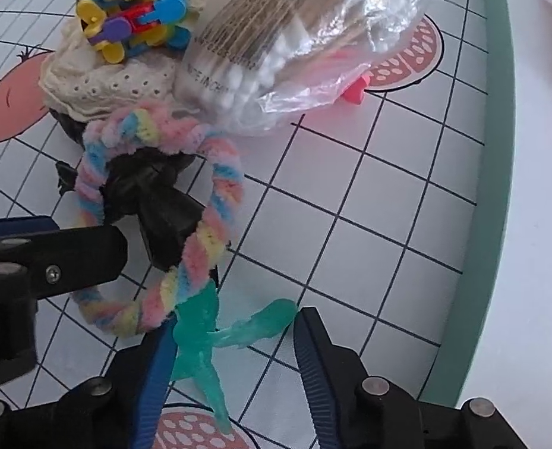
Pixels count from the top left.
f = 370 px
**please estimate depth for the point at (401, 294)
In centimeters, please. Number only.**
13.1

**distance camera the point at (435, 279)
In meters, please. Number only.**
0.131

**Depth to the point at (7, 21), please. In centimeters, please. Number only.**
19.2

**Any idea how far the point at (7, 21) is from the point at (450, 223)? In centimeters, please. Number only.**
32.0

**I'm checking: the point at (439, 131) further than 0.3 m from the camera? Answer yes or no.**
no

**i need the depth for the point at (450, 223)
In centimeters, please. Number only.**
13.6

